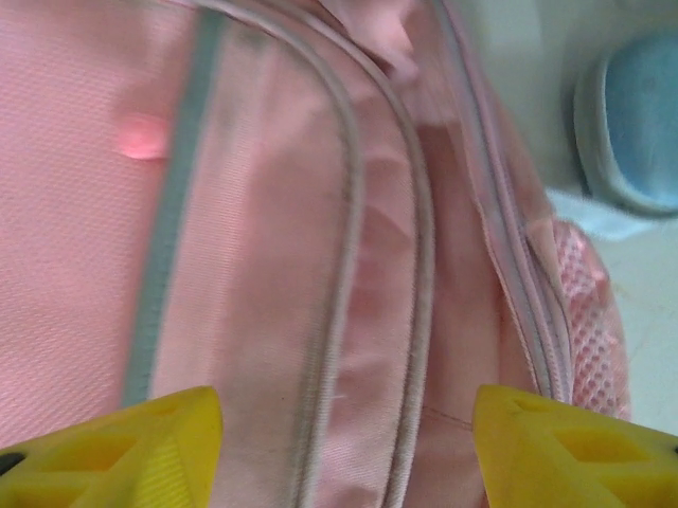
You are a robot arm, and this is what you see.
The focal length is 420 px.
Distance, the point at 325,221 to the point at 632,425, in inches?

About 3in

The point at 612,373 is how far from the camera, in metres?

About 0.13m

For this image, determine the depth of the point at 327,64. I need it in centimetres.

About 13cm

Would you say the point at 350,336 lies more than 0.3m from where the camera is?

No

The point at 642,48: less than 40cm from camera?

Yes

